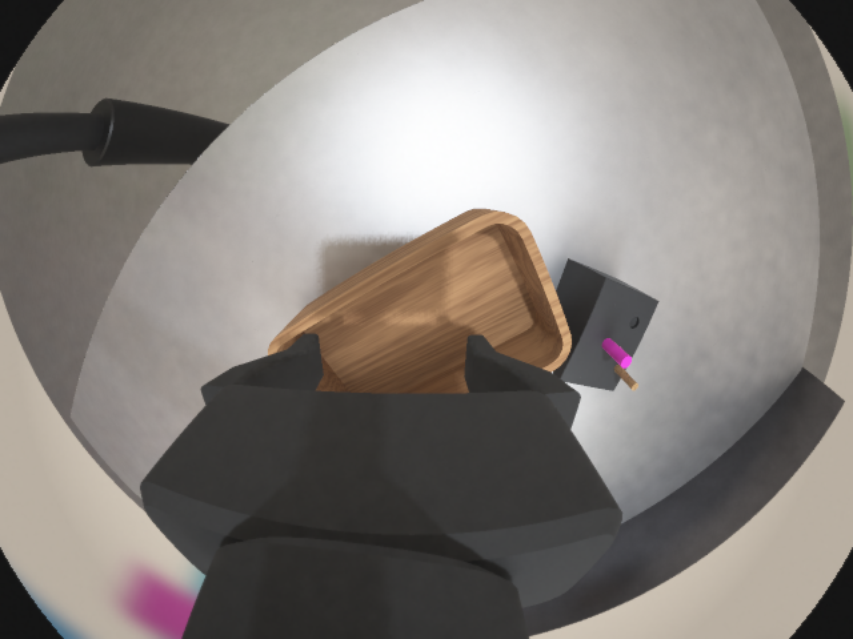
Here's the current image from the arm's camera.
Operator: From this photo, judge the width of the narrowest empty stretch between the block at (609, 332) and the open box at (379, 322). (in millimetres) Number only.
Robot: 6
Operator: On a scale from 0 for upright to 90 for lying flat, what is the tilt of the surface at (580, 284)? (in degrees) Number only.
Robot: 0
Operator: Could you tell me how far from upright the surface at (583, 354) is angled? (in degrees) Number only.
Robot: 90
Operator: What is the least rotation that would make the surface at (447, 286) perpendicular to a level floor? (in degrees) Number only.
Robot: 90
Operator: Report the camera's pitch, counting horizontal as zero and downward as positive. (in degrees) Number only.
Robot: 67
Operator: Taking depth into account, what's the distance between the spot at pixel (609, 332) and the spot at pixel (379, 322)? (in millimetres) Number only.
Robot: 194
